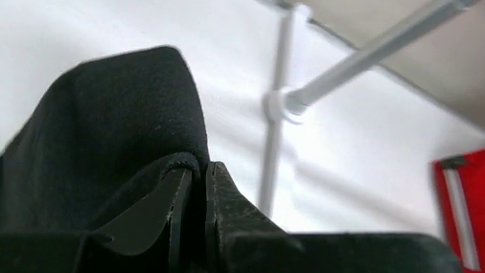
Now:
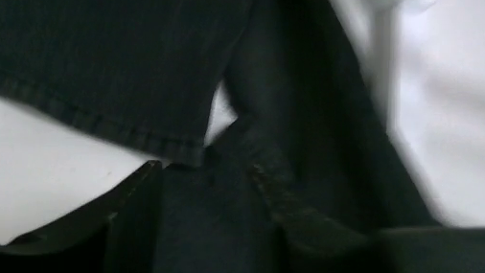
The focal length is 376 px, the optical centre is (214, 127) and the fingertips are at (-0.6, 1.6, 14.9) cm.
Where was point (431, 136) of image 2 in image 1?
[298, 203]
